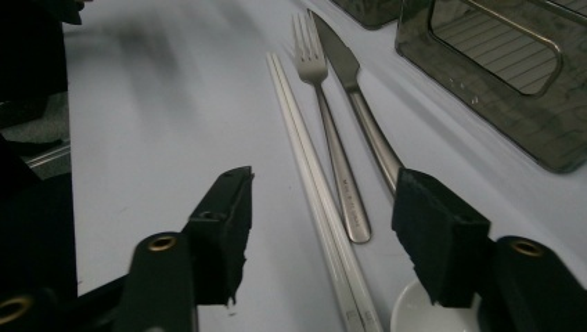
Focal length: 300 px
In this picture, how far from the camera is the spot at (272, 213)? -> 177 millimeters
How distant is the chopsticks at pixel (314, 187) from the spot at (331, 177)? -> 12 millimeters
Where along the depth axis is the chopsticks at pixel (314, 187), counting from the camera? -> 183 millimeters
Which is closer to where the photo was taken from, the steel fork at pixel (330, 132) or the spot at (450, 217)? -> the spot at (450, 217)
